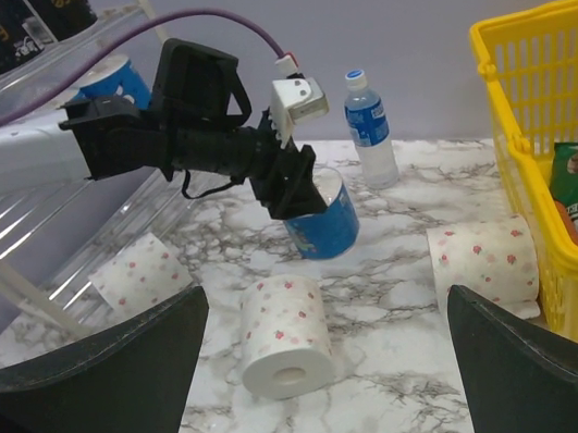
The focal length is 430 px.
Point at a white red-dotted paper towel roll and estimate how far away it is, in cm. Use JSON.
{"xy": [286, 347], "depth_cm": 46.9}
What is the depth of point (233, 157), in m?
0.47
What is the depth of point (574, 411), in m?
0.07
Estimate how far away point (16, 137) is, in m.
0.36
